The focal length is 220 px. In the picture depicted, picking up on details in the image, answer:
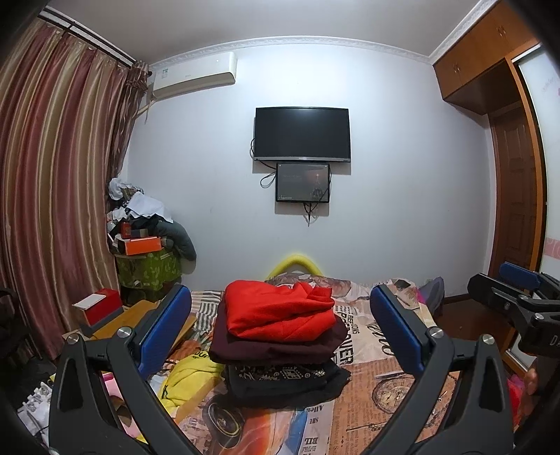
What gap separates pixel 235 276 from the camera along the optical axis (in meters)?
1.72

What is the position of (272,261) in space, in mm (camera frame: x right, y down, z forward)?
(-54, 271, 1676)

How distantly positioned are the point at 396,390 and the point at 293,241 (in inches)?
52.90

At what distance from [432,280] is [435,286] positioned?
20.4 centimetres

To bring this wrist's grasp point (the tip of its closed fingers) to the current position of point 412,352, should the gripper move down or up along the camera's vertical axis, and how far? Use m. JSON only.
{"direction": "down", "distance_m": 0.018}

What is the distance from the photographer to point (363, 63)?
4.596 feet

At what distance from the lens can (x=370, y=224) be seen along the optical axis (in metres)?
1.58

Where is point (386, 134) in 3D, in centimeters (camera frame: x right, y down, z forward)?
(86.6, -74.8, 147.8)

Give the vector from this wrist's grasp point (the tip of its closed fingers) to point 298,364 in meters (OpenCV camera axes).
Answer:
(0.040, 0.254, 0.251)

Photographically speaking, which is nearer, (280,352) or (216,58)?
(280,352)

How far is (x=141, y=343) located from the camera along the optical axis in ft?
0.21

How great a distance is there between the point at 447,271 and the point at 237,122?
232.0cm

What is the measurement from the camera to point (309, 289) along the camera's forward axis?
20.17 inches

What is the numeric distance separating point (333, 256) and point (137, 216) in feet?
4.98

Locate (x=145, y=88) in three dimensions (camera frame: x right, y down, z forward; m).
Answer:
(-1.354, -1.404, 1.513)

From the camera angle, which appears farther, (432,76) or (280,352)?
(432,76)

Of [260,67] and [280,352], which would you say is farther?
[260,67]

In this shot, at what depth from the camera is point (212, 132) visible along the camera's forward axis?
1.59 m

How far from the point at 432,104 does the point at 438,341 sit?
223.9 cm

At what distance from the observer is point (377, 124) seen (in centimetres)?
147.3

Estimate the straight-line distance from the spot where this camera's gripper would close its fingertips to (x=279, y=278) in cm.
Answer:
82.0

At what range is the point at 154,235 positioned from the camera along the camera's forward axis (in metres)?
1.35

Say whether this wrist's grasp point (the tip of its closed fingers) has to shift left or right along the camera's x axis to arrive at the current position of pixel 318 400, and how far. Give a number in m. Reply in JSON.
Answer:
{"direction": "right", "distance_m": 0.089}

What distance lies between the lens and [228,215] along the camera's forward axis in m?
1.66

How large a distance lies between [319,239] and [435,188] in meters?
1.15
